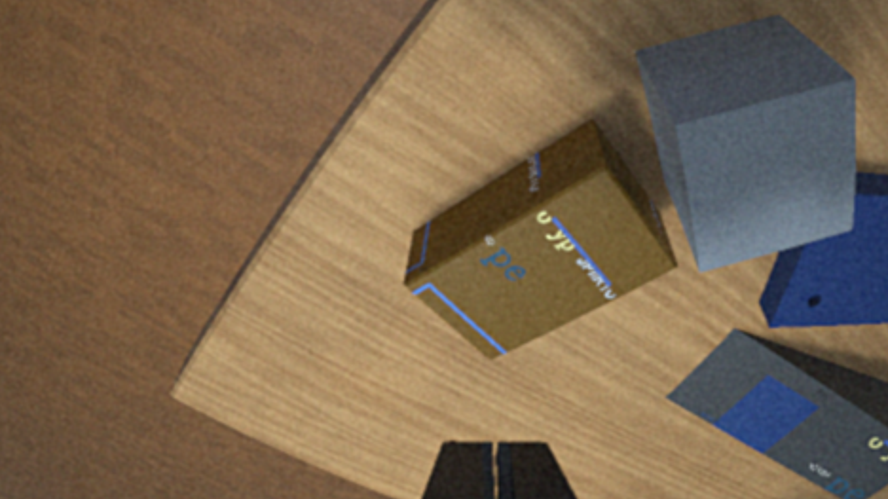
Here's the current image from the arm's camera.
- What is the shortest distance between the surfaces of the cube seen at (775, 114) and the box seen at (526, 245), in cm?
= 0.6
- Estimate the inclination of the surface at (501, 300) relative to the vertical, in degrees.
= 90
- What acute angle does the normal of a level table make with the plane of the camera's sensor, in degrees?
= 50
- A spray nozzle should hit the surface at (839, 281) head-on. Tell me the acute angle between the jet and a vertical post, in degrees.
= 0
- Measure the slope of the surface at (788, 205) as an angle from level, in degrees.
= 0
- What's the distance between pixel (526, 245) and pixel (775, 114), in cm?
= 6.7
